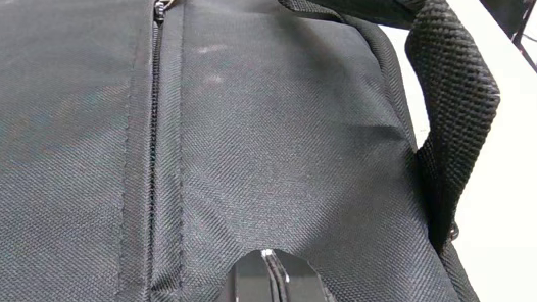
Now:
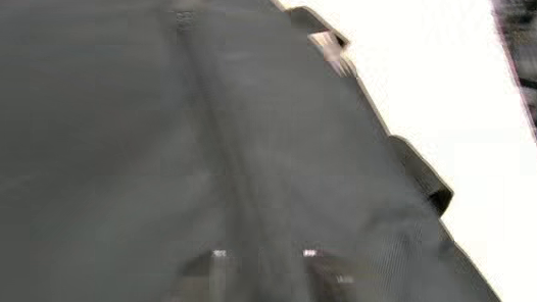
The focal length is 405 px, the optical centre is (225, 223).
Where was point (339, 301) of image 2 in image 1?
on the gripper
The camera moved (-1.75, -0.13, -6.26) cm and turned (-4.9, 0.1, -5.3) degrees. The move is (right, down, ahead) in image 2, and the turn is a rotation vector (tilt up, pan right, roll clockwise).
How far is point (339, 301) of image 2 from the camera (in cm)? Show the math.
Same point in image 1: it moves with the camera, so can't triangulate
Depth ≈ 7.2 cm
